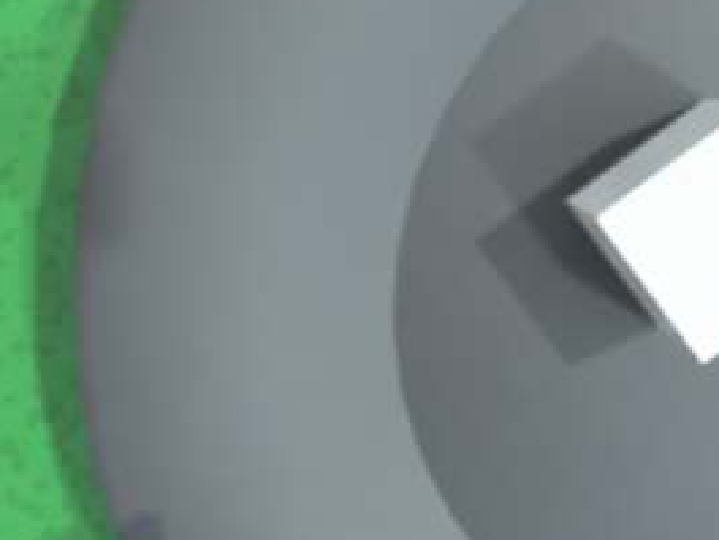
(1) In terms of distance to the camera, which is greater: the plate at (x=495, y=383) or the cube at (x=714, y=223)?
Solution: The plate, it's more distant.
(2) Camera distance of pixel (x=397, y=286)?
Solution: Roughly 22.8 cm from the viewpoint.
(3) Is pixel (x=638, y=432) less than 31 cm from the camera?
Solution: Yes
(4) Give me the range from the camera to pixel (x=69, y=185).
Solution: 22.9 cm or so.
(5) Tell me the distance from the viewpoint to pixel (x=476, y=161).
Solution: Roughly 22.4 cm from the viewpoint.
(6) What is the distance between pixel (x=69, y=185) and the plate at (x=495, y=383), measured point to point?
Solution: Around 8.9 cm.
